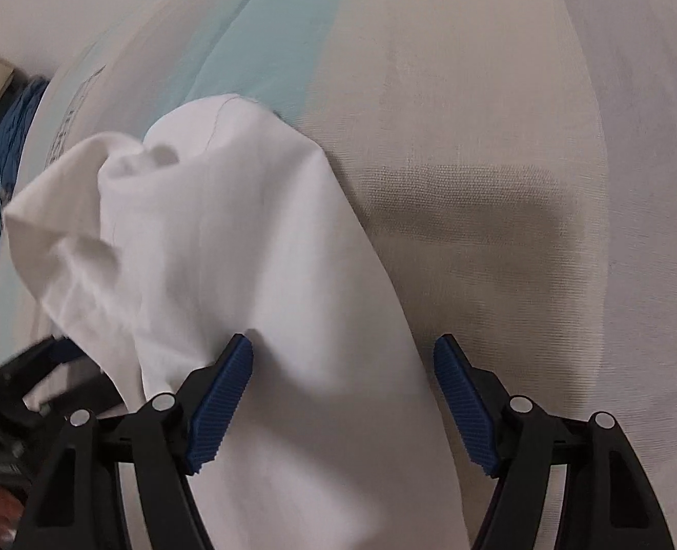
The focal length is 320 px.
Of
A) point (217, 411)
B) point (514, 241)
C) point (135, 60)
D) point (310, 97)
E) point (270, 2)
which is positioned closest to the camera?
point (217, 411)

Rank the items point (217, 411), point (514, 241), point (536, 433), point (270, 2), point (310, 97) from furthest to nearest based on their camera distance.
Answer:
point (270, 2) → point (310, 97) → point (514, 241) → point (217, 411) → point (536, 433)

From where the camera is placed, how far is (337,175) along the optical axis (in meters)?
0.126

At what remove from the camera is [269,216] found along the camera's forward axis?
119mm

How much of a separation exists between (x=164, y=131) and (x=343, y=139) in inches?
4.41

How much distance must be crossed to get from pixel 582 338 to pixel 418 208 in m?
0.080

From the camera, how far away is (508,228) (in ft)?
0.333

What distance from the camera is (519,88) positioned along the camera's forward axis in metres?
0.103

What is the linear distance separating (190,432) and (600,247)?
0.472 feet

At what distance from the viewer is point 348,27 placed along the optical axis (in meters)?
0.142

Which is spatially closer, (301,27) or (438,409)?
(438,409)

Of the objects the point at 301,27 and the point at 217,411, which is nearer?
the point at 217,411

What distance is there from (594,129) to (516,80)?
4.1 cm

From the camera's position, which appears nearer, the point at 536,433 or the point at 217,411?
the point at 536,433

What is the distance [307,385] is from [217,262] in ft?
0.193

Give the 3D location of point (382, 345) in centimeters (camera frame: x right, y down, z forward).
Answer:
(1.5, 2.4, 10.5)

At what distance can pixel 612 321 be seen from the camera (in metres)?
0.082

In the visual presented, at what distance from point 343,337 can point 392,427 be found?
0.037 meters

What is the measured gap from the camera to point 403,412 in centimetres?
10.1

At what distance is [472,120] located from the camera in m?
0.109

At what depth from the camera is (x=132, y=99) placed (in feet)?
0.685

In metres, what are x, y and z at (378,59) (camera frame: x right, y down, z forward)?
(0.020, -0.106, 0.130)

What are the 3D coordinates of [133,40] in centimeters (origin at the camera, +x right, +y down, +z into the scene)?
(-25.1, -27.8, 23.9)
